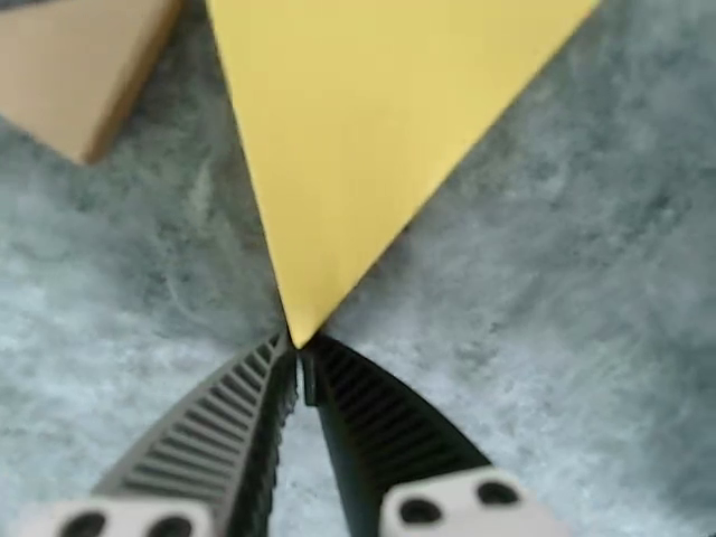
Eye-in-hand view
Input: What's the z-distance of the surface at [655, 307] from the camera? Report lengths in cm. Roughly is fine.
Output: 13
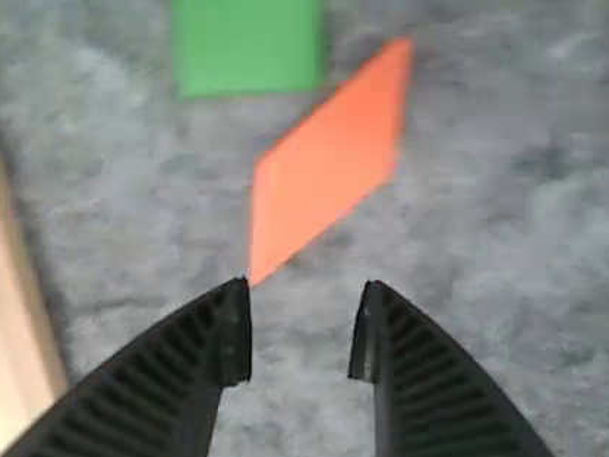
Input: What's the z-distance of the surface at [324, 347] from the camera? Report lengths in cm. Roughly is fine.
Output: 19
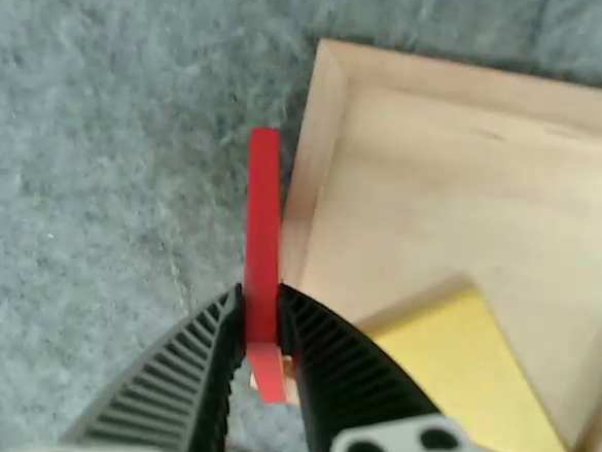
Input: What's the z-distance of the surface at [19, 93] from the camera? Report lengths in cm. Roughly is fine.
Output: 17
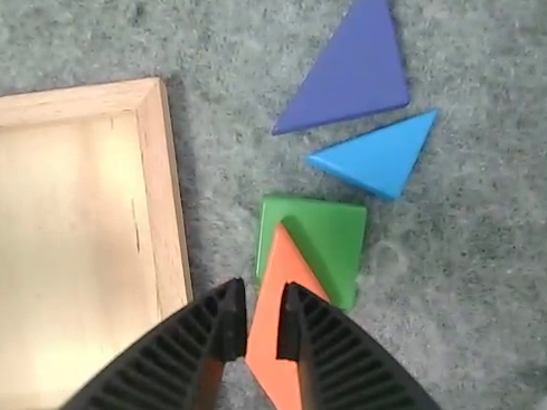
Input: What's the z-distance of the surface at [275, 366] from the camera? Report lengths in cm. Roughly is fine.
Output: 17
